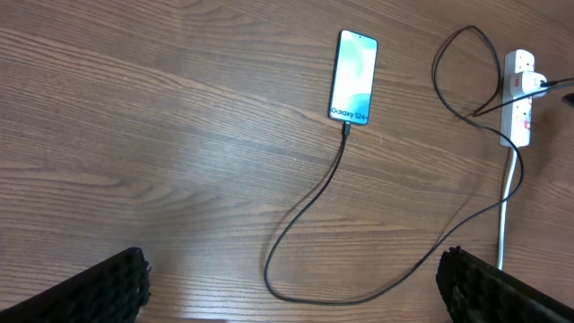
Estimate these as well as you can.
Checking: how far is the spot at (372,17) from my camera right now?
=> Estimated at 52.5 centimetres.
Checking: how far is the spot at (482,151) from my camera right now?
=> Estimated at 61.2 centimetres.
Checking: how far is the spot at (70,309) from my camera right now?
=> Estimated at 6.4 centimetres.
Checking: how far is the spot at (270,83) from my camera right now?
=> Estimated at 46.3 centimetres.
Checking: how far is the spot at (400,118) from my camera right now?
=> Estimated at 54.4 centimetres.
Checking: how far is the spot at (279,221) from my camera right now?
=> Estimated at 46.8 centimetres.
